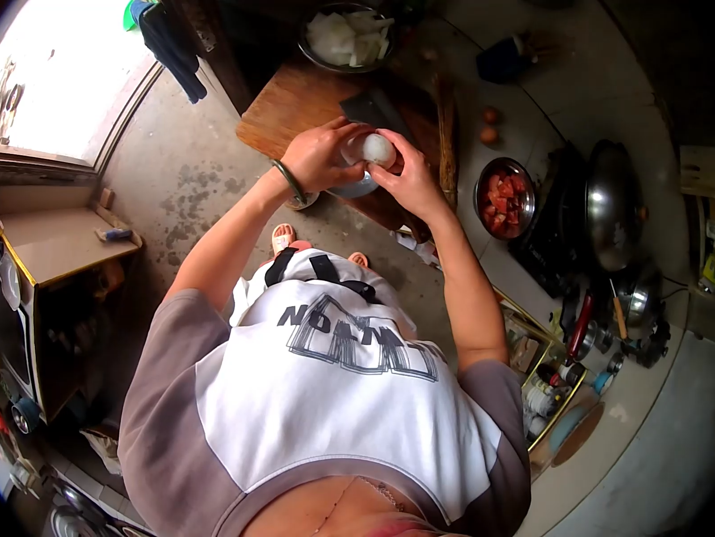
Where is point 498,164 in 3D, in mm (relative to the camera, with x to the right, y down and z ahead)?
(323, -236, 536)

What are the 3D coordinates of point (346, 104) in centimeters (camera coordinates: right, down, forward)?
(-2.2, -32.4, 47.4)

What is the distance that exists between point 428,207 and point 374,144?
111 millimetres

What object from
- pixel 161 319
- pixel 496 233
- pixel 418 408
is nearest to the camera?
pixel 418 408

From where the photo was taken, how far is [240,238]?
30.2 cm

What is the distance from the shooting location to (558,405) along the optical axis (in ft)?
4.109

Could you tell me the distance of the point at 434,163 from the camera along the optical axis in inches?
20.78

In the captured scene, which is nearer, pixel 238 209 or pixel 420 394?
pixel 420 394

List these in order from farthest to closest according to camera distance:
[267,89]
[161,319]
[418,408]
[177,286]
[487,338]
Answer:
[267,89], [487,338], [177,286], [161,319], [418,408]

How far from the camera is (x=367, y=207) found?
0.518m

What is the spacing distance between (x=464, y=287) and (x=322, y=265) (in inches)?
9.04

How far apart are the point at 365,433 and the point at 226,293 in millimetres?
245

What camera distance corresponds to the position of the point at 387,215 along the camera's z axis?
0.543 metres

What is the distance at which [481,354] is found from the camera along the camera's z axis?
35.0cm

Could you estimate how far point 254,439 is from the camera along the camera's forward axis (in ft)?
0.508

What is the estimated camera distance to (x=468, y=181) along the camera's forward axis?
601 mm

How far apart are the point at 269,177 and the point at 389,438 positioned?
296mm

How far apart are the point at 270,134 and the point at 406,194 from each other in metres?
0.306

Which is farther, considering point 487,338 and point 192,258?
point 487,338

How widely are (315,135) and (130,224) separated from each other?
1466 mm

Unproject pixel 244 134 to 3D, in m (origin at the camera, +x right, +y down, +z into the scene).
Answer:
(-0.219, -0.258, 0.454)

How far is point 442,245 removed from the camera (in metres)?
0.350
